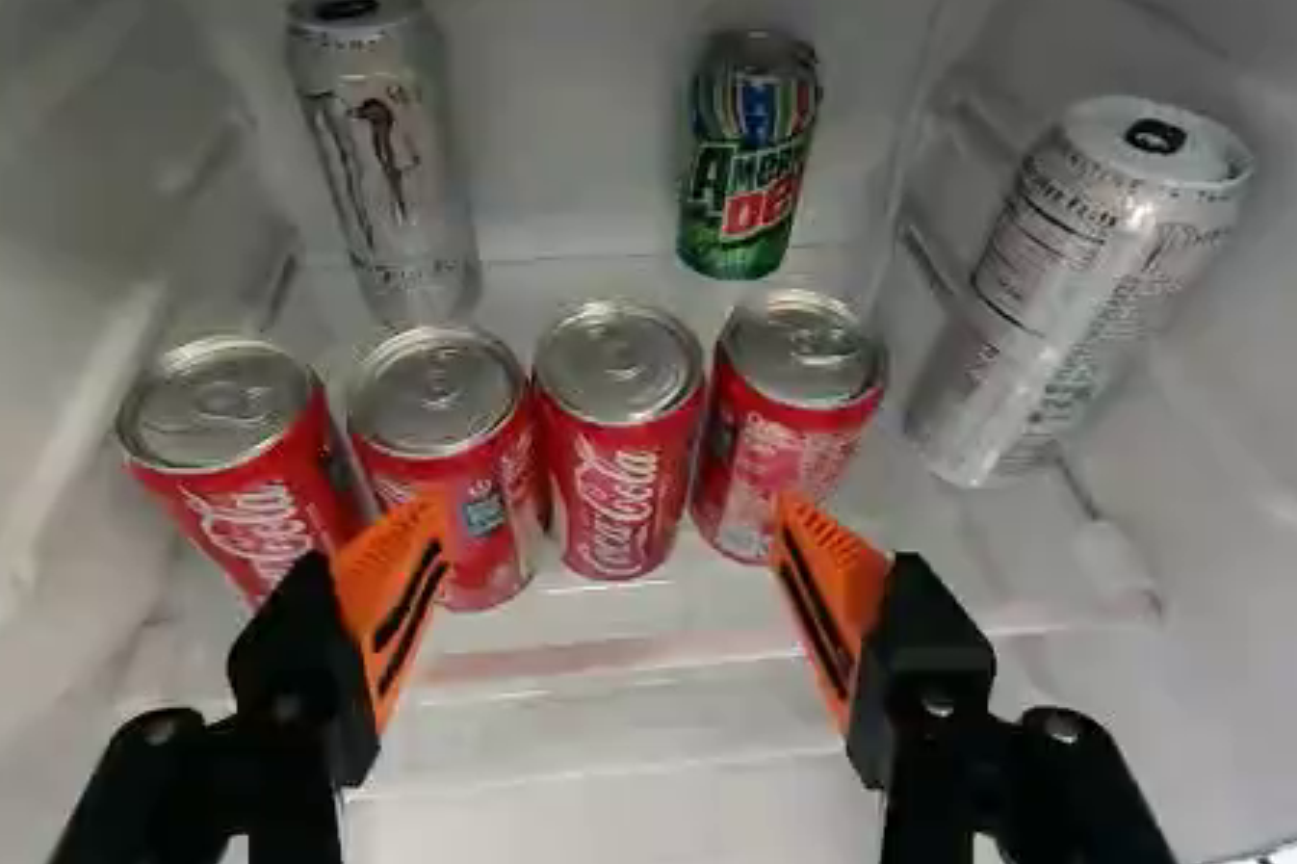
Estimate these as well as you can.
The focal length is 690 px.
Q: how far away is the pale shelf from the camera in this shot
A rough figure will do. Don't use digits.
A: twenty-seven centimetres
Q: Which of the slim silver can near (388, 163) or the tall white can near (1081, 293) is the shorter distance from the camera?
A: the tall white can
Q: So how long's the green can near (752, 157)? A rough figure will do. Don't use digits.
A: thirteen centimetres
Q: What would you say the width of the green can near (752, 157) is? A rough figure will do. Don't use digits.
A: six centimetres
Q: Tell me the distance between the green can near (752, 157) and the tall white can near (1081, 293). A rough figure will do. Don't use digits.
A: seventeen centimetres
